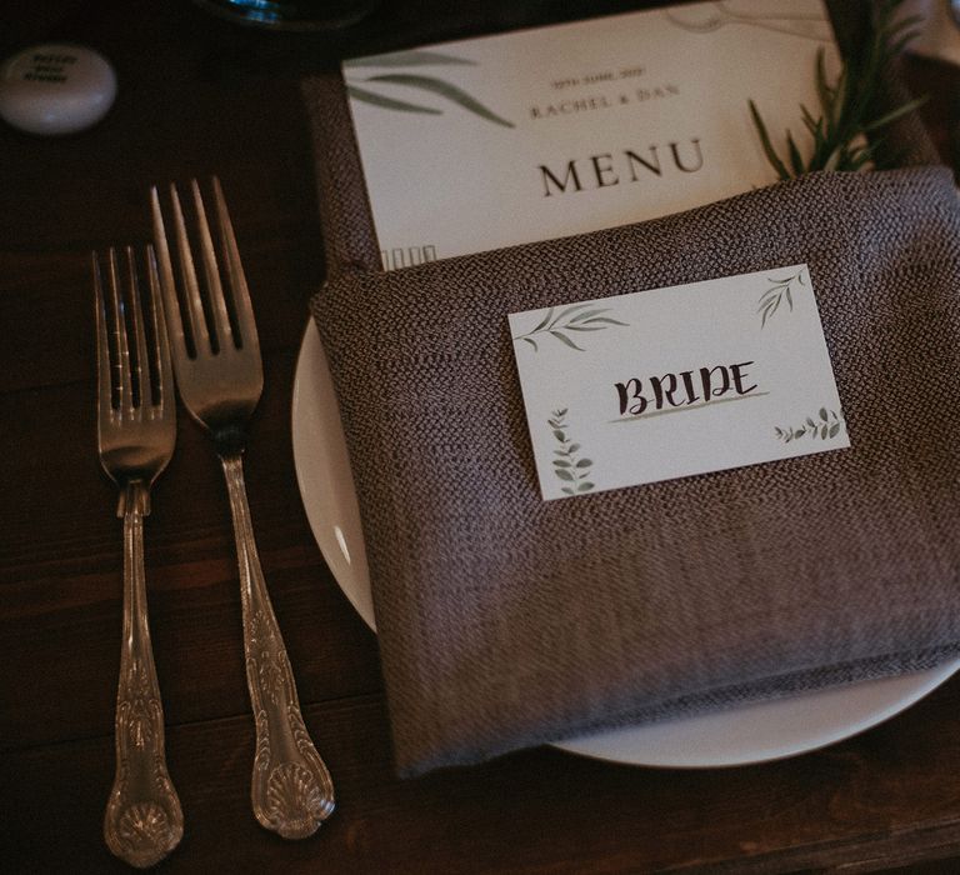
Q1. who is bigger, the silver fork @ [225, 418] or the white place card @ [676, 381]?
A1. The silver fork.

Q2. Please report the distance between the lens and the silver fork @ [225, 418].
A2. 0.432m.

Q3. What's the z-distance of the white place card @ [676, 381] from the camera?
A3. 0.391m.

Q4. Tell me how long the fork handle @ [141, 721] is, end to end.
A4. 0.110m.

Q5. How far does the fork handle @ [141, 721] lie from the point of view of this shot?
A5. 0.399m.

